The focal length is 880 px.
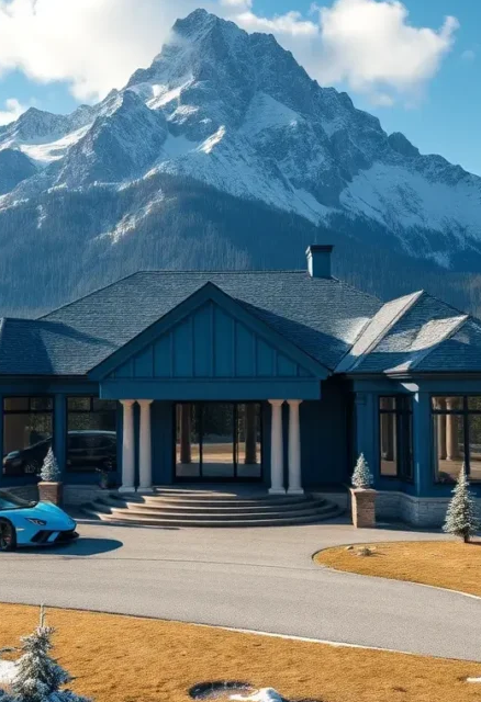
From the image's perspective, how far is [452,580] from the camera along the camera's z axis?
16294mm

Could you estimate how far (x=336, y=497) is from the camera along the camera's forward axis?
2497 centimetres

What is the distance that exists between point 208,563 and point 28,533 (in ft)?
13.1

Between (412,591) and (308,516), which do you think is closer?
(412,591)

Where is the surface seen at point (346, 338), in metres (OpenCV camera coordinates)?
(3.34, -0.40, 28.09)

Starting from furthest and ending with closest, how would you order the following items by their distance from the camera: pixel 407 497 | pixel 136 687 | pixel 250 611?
pixel 407 497 → pixel 250 611 → pixel 136 687

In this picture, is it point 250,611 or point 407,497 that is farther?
point 407,497

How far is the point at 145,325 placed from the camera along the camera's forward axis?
28638 mm

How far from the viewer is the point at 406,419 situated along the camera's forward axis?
24.0m

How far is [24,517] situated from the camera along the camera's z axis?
1888 centimetres

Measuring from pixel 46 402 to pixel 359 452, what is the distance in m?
9.29

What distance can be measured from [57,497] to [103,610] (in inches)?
416

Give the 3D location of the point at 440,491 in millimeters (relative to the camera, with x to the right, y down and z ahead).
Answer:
(5053, 3548, 22912)

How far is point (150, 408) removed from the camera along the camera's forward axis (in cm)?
2613

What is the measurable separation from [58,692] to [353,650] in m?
4.70

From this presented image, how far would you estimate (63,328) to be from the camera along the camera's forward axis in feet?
92.7

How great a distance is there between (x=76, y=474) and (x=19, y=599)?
38.7 feet

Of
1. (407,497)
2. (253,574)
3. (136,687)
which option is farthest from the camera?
(407,497)

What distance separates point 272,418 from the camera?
25093 mm

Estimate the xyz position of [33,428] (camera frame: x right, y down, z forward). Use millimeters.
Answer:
(-6137, 2295, 26155)

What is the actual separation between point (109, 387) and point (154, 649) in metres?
13.7

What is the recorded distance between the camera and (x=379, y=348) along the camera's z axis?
983 inches
